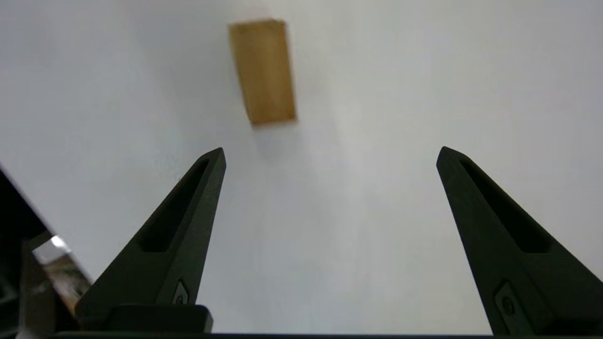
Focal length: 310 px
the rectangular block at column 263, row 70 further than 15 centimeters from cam yes
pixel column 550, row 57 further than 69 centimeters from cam no
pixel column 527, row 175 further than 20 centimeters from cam yes
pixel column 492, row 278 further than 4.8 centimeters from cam yes
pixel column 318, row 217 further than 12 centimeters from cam yes
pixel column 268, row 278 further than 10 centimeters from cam yes
